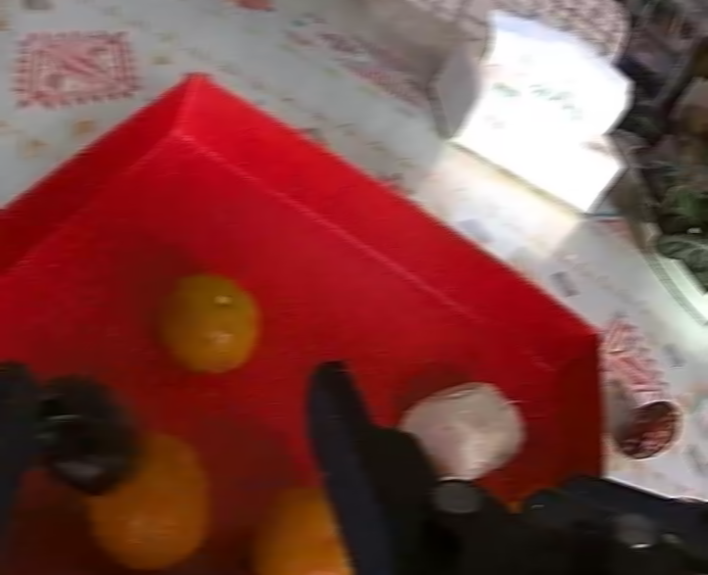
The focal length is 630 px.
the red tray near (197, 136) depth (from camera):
27.7 cm
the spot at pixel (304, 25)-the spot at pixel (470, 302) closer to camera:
the spot at pixel (470, 302)
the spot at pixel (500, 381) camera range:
28.1 cm
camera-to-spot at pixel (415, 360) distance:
26.2 cm
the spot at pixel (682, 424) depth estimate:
35.6 cm
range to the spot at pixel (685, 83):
348.6 cm
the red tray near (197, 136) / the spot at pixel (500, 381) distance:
17.9 cm
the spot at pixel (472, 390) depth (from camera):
22.1 cm
